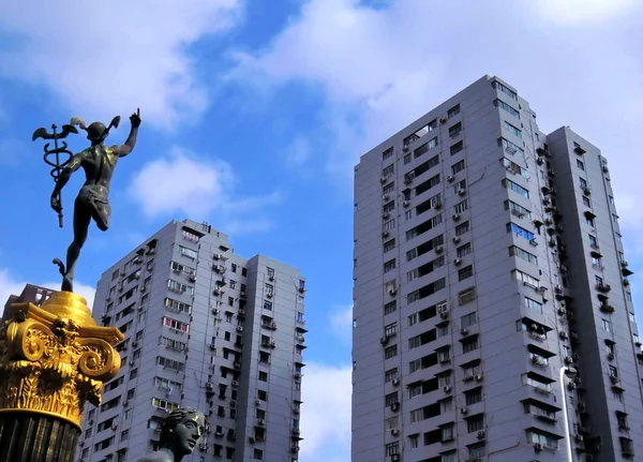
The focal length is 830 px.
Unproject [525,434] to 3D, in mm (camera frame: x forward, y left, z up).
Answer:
(52906, -12962, -12928)

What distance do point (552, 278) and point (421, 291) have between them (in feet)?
32.7

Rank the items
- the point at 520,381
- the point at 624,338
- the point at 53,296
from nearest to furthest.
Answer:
the point at 53,296 → the point at 520,381 → the point at 624,338

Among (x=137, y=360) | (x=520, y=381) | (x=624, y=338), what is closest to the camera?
(x=520, y=381)

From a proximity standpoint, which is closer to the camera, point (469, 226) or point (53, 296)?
point (53, 296)

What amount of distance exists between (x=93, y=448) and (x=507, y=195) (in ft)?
145

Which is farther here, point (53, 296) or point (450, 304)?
point (450, 304)

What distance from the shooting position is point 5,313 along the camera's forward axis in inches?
375

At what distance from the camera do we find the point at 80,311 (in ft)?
31.4

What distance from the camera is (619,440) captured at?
58594 millimetres

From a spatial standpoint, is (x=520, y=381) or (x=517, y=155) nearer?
(x=520, y=381)

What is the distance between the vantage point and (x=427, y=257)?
6600cm

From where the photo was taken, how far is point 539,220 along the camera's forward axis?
209ft

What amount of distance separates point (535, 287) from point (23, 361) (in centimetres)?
5392

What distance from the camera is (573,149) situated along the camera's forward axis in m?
71.0

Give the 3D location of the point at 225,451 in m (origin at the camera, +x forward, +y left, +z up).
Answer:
(77.62, 8.94, -20.57)

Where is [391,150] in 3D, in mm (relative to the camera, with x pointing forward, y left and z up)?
(75000, -6318, 7234)

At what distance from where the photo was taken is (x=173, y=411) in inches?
294

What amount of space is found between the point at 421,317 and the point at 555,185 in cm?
1711

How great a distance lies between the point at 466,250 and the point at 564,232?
1030 cm

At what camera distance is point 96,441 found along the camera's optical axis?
253 ft

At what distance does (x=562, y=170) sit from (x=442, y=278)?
614 inches

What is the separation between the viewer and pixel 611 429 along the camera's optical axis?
5850cm
